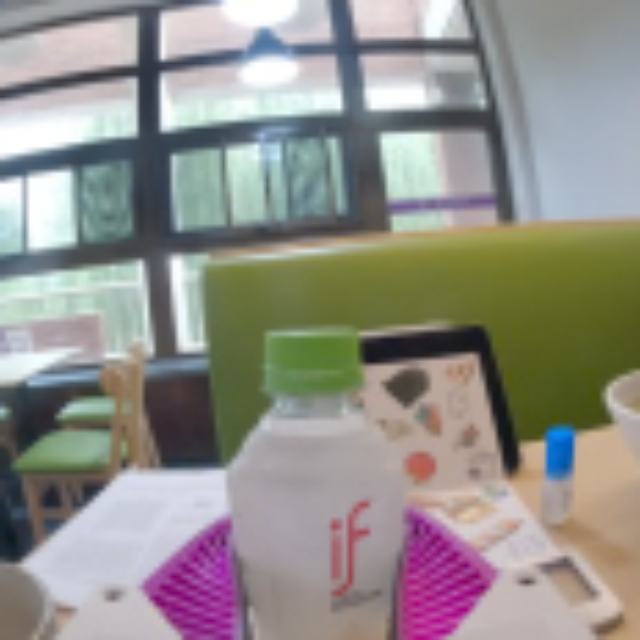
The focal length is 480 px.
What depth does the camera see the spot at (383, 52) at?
293.4 centimetres

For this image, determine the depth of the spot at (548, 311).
104.7 centimetres

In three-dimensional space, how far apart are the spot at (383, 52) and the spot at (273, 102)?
85.1 centimetres

